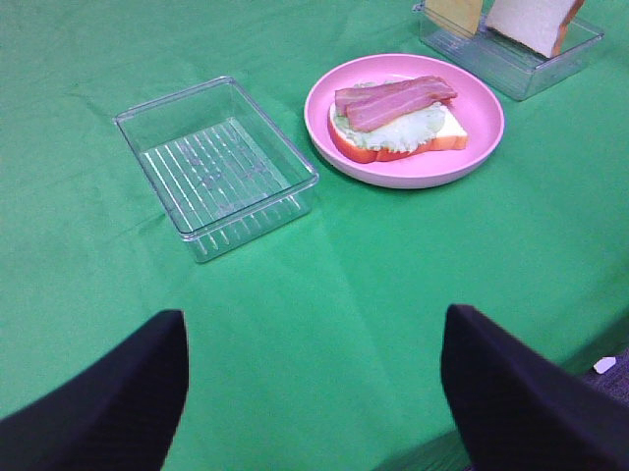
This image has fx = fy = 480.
Query: What is the remaining forward travel for the fingers to reach the bacon near <370, 107>? Reply in plain English.
Result: 425 millimeters from the fingertips.
Query: Which way is the bacon near <370, 107> from the gripper, left or right? Reply in plain English.
Result: Right, judging by the image.
